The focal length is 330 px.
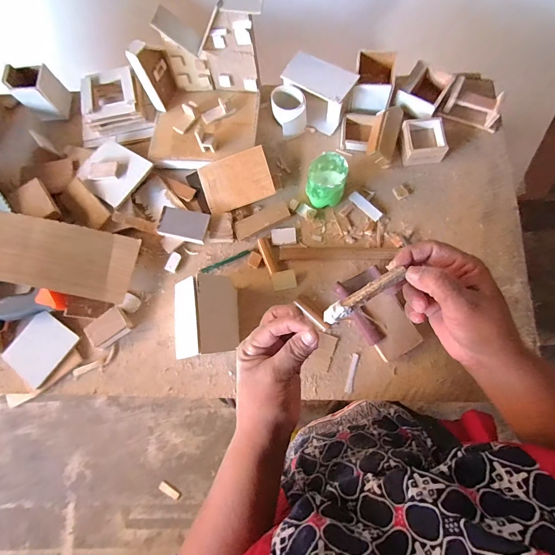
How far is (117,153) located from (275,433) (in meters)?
0.500

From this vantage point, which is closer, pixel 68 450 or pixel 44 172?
pixel 44 172

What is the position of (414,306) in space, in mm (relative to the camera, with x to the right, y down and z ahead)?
(127, 27, 305)

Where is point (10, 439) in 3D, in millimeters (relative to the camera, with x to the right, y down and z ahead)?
(-1076, 654, 1320)

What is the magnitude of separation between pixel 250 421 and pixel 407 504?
13.7 cm

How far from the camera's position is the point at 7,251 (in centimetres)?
47.5

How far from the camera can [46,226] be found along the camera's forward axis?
490 mm

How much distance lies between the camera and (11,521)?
1.232m

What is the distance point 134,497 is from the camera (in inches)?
47.60

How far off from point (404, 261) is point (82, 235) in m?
0.458

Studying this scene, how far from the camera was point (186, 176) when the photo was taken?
0.555m

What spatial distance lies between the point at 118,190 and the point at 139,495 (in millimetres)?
1194

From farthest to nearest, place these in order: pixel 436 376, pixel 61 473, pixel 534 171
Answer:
pixel 534 171 > pixel 61 473 > pixel 436 376

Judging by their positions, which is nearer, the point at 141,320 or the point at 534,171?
the point at 141,320

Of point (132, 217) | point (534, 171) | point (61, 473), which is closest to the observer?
point (132, 217)

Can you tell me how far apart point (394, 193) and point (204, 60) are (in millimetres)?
368

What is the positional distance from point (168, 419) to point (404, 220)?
113.7 centimetres

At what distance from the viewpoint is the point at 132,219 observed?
519 millimetres

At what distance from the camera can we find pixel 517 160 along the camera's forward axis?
1.202 meters

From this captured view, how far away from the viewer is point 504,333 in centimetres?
26.4

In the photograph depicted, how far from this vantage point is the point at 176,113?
0.560 m

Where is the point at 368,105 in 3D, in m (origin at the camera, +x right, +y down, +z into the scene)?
(0.152, -0.287, 0.549)

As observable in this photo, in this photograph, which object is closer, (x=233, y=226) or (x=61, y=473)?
(x=233, y=226)
